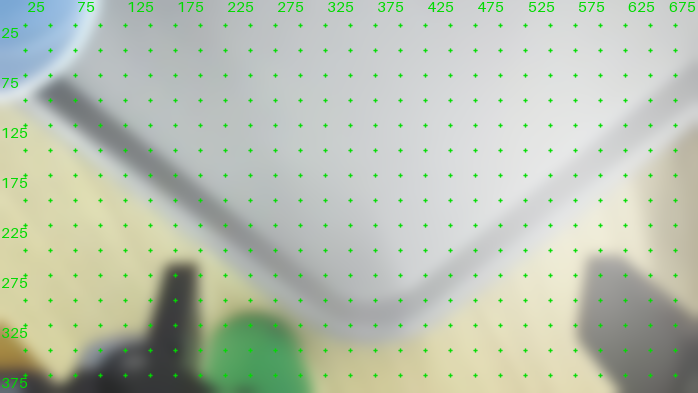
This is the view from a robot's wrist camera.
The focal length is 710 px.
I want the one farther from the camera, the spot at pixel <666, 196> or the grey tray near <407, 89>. The spot at pixel <666, 196>.
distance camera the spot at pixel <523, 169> 39.7 centimeters.
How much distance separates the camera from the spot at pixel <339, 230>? 39.8 centimeters.
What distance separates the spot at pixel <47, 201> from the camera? 36.6 centimeters.
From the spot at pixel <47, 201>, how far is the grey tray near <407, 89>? 20.0 centimeters.
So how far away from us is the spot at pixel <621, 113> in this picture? 38.9 centimeters.
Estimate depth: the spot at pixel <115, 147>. 34.3 centimeters.
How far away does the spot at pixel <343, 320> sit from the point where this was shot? 41.4 centimeters.
